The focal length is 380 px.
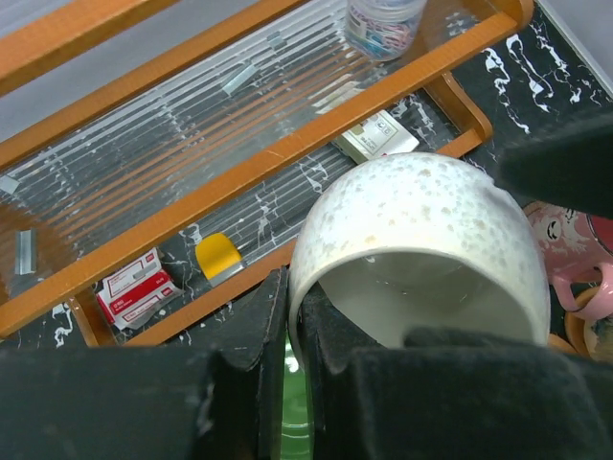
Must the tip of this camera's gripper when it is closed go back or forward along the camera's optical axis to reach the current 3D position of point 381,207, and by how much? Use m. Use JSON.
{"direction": "back", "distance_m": 0.034}

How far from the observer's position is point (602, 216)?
0.330 feet

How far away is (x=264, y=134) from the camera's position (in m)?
0.301

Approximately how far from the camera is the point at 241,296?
0.418 metres

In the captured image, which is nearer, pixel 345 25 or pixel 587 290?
pixel 345 25

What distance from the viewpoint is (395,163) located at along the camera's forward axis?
0.130 meters

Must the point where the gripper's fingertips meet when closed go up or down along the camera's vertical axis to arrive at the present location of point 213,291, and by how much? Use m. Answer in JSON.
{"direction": "down", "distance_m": 0.044}

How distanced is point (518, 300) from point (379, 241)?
4.0cm

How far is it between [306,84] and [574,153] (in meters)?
0.251

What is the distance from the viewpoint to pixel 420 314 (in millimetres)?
164

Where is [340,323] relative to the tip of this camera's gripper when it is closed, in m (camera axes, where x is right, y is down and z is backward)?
(0.012, 0.003, 0.058)

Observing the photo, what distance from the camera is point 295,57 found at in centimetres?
31.5

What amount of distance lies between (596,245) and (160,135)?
36.2cm

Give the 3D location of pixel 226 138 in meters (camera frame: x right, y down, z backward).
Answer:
(-0.059, -0.076, -0.303)

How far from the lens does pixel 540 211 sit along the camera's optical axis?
383 mm

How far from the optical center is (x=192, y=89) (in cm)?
31.4

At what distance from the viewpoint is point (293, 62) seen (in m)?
0.314

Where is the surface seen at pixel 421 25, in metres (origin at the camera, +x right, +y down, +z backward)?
(0.104, -0.176, -0.317)

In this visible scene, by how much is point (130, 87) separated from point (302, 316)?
292 millimetres

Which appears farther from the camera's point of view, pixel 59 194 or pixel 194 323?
pixel 194 323

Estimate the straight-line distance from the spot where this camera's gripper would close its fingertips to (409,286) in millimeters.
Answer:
55

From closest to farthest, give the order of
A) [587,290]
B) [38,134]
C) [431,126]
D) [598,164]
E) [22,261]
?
1. [598,164]
2. [22,261]
3. [38,134]
4. [587,290]
5. [431,126]

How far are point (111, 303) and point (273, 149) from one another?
243mm

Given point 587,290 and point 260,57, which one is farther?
point 587,290

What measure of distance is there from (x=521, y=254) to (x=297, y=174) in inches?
14.12

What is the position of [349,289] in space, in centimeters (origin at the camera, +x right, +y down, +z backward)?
(2.1, 2.4, -16.1)

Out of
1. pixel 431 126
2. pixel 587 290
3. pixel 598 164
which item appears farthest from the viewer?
pixel 431 126
